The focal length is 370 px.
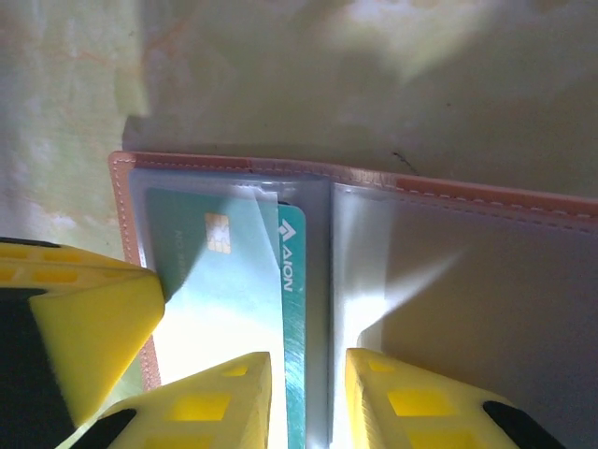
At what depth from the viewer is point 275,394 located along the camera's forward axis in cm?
10.5

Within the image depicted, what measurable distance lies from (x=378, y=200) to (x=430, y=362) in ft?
0.140

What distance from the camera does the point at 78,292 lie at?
0.085 metres

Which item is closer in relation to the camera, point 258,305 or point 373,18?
point 373,18

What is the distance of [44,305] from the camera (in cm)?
7.9

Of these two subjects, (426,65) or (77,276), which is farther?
(77,276)

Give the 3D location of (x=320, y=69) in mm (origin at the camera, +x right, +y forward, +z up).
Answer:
(4, 85, 37)

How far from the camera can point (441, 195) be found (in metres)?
0.079

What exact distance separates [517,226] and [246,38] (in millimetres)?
77

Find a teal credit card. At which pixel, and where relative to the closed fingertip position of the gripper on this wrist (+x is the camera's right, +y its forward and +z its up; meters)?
(234, 282), offset (-0.020, 0.007, 0.021)

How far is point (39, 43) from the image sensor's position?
13.0 cm

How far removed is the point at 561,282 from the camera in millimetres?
73

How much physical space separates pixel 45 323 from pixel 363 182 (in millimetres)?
78

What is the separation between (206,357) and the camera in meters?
0.119

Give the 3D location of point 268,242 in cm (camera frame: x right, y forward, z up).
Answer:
(-0.8, 9.0, -0.4)

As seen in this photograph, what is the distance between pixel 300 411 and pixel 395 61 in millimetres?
94

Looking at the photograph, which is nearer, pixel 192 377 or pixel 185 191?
pixel 192 377

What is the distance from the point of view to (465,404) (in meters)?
0.063
